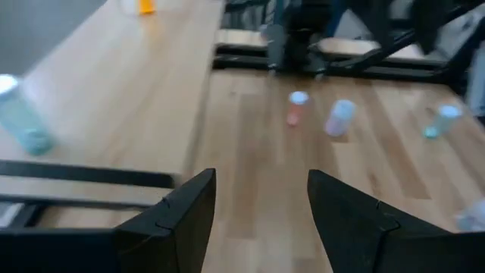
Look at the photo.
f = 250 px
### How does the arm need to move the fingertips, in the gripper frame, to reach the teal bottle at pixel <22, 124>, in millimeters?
174mm to the left, 4mm up and 74mm forward from the fingertips.

